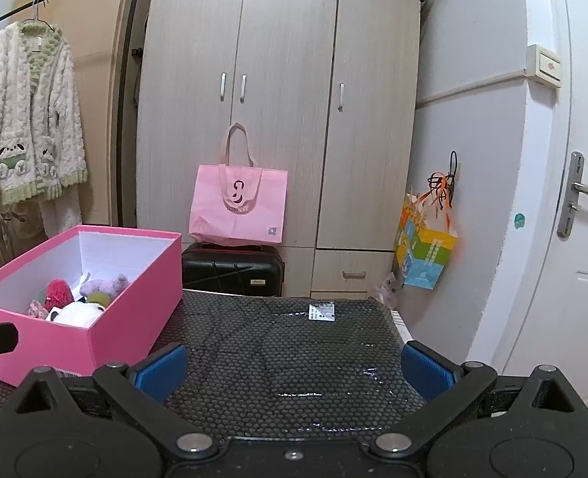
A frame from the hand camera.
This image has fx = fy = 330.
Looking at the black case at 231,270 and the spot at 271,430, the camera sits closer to the spot at 271,430.
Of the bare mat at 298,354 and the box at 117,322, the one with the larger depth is the bare mat.
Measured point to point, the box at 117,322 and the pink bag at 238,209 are 843 mm apart.
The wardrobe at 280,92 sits 1139 mm from the camera.
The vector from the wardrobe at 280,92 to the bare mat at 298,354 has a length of 990 mm.
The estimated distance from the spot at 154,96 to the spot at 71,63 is 409 mm.
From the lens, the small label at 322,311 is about 523 mm away.
